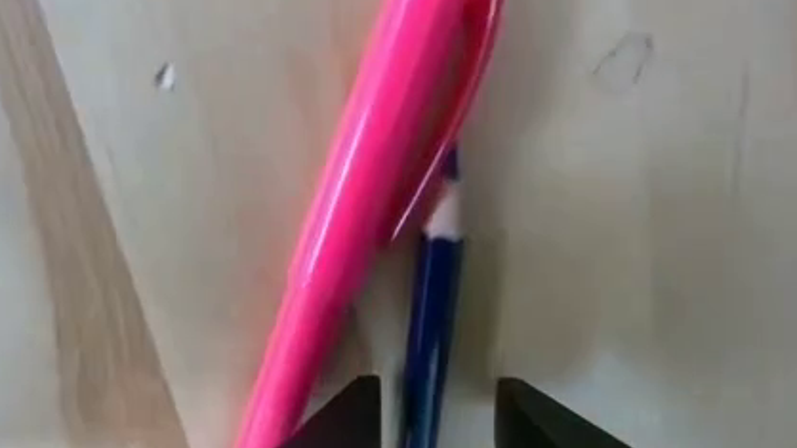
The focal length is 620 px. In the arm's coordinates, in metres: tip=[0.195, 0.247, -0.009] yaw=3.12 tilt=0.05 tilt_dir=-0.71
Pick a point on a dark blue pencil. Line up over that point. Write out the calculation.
Dark blue pencil: at (422, 365)
Where the gripper would land: (448, 408)
Offset right in the picture ≈ -0.005 m
Offset up in the picture ≈ 0.010 m
Picture right, in the arm's axes = (cos(yaw), sin(yaw)) = (cos(3.12), sin(3.12)) = (-1.000, 0.022)
Picture up, in the arm's axes = (-sin(yaw), cos(yaw)) = (-0.022, -1.000)
Move = offset right × picture right + offset up × picture up = -0.005 × (-1.000, 0.022) + 0.010 × (-0.022, -1.000) = (0.005, -0.010) m
Target = tip + move = (0.195, 0.247) + (0.005, -0.010) = (0.200, 0.237) m
Length of the move = √(0.005² + (-0.010)²) = 0.011 m
Already lined up (within 0.02 m)? 0.011 < 0.02, so yes
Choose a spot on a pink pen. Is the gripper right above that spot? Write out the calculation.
Pink pen: at (370, 180)
Where the gripper would land: (448, 408)
Offset right in the picture ≈ -0.013 m
Offset up in the picture ≈ 0.041 m
Picture right, in the arm's axes = (cos(yaw), sin(yaw)) = (cos(3.12), sin(3.12)) = (-1.000, 0.022)
Picture up, in the arm's axes = (-sin(yaw), cos(yaw)) = (-0.022, -1.000)
Move = offset right × picture right + offset up × picture up = -0.013 × (-1.000, 0.022) + 0.041 × (-0.022, -1.000) = (0.012, -0.041) m
Target = tip + move = (0.195, 0.247) + (0.012, -0.041) = (0.207, 0.206) m
Length of the move = √(0.012² + (-0.041)²) = 0.043 m
Lined up (within 0.02 m)? 0.043 ≥ 0.02, so no
